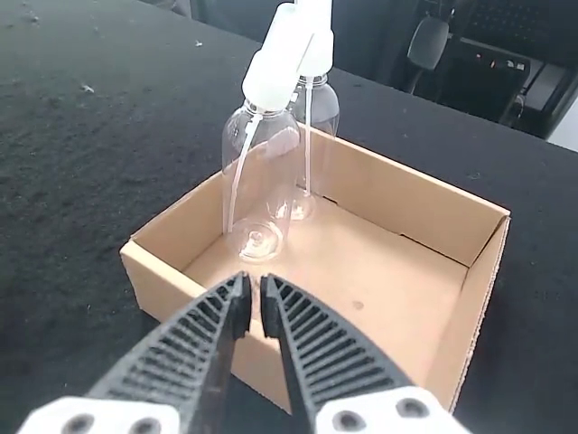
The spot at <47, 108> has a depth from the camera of 35 centimeters.
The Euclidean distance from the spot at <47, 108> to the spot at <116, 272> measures 19 centimeters.
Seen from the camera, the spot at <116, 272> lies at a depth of 25 centimeters.
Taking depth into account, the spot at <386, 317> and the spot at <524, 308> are 9 centimeters apart.
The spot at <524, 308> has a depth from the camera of 25 centimeters.
